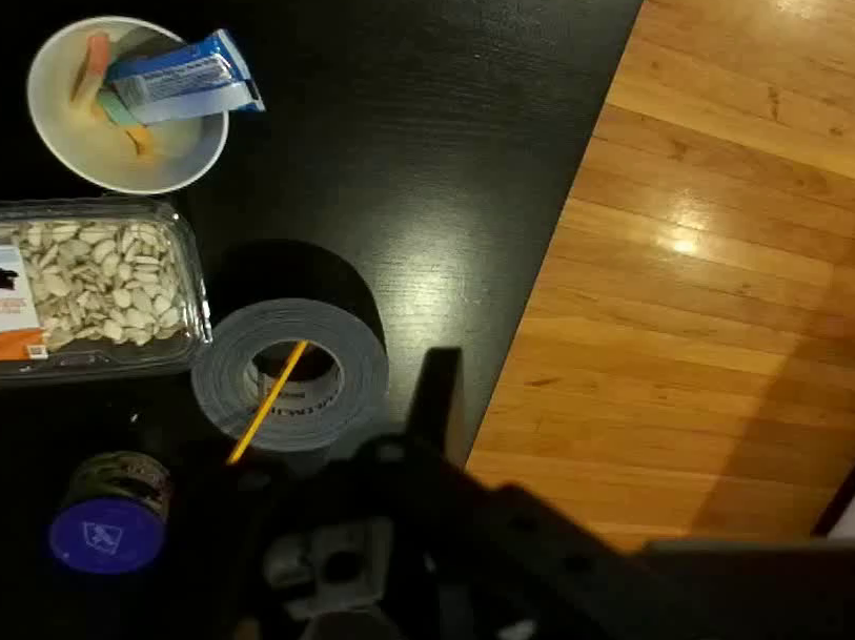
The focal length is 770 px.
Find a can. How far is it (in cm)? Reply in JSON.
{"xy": [105, 536], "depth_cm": 65.1}
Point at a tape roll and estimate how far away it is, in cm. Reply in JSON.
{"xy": [334, 394], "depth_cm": 65.7}
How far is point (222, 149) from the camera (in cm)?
57.3
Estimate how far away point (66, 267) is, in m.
0.544
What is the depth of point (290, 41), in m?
0.546
